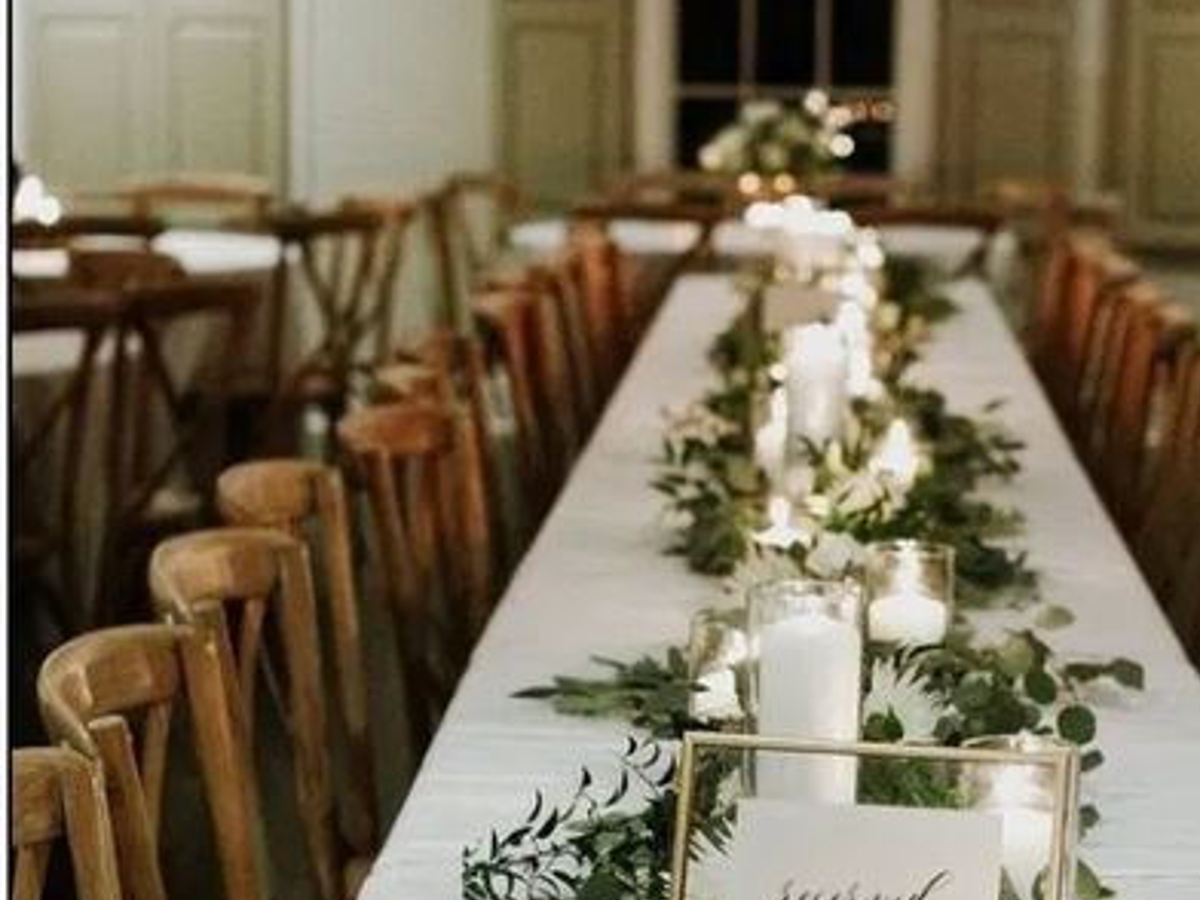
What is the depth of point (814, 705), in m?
2.65
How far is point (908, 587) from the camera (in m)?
3.22
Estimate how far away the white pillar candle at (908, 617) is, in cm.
321.3
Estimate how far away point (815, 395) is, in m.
4.54
